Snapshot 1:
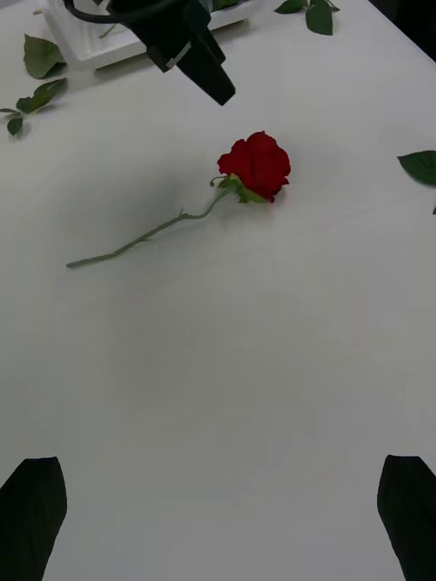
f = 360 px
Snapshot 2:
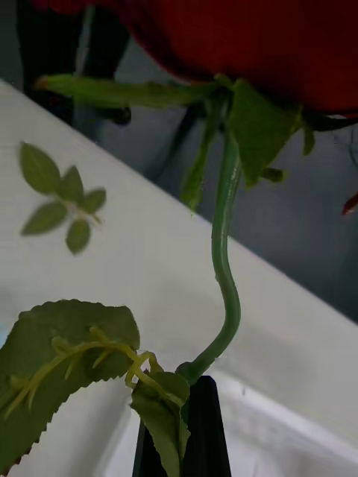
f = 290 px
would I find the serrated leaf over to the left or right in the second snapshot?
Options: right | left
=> left
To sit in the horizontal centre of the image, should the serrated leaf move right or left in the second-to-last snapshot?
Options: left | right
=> left
